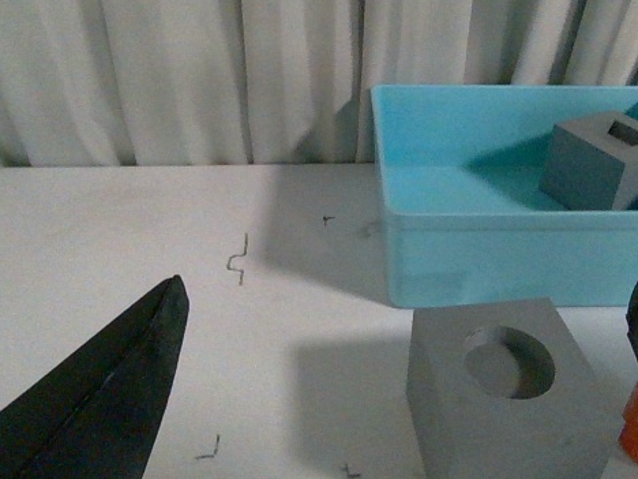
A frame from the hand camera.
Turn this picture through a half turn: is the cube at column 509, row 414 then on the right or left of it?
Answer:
left
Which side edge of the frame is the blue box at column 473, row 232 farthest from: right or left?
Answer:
left
